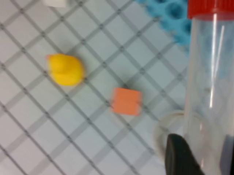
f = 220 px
What's the range from the camera to the rack at pixel 172,15, in mm? Answer in a sentence. Answer: The distance between the lens and the rack at pixel 172,15 is 351 millimeters.
What's the range from the camera to the point at 79,101, in mm? Answer in a sentence. Answer: Seen from the camera, the point at 79,101 lies at a depth of 356 millimeters.
What's the 3D distance the rack at pixel 172,15 to the point at 102,138, in mm? Answer in a sentence. Answer: The rack at pixel 172,15 and the point at 102,138 sit about 224 millimeters from each other.
What distance is the point at 24,96 from the camera at, in mm? Answer in a sentence. Answer: The distance between the lens and the point at 24,96 is 349 millimeters.
